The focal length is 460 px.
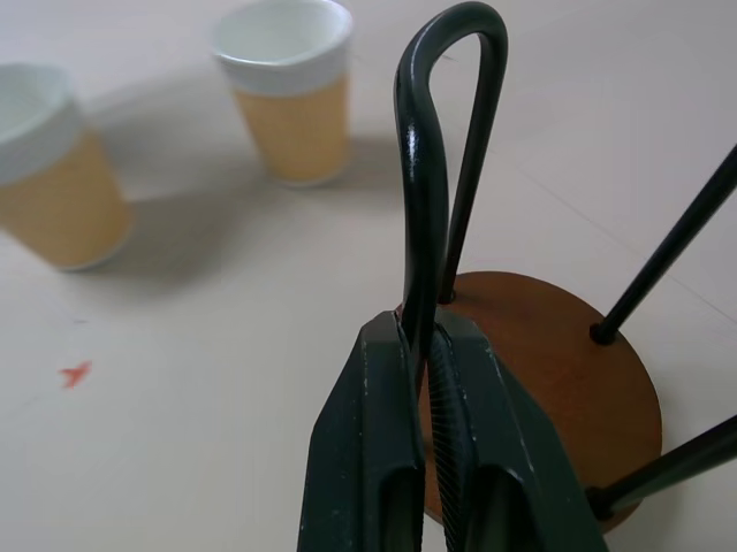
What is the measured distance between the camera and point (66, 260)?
249 millimetres

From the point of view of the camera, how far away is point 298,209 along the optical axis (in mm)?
279

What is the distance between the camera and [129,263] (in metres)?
0.26

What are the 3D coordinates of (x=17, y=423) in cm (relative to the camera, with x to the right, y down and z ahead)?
(-15.5, 6.7, 20.2)

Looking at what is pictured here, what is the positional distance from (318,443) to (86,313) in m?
0.23

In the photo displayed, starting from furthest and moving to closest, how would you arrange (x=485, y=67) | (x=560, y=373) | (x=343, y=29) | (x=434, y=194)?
(x=343, y=29), (x=560, y=373), (x=485, y=67), (x=434, y=194)

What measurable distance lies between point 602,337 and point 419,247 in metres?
0.12

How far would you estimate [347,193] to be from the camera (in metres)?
0.29

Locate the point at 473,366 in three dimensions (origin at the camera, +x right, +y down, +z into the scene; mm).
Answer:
(18, 14, 72)

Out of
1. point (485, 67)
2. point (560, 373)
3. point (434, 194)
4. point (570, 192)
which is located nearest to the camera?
point (434, 194)

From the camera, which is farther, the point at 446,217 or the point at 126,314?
the point at 126,314

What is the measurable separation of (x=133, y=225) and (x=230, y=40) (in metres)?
0.12

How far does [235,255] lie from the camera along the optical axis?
0.26 m

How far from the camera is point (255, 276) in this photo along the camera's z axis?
249 millimetres

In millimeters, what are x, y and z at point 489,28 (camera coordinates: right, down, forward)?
(24, -47, 85)

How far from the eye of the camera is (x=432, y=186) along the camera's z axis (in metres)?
0.07

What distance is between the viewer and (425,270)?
76 mm

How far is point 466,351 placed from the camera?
7.5 cm

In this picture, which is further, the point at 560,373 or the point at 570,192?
the point at 570,192

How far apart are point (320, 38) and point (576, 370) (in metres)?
0.22

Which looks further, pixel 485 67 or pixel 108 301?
pixel 108 301

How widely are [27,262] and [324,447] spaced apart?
0.28 metres
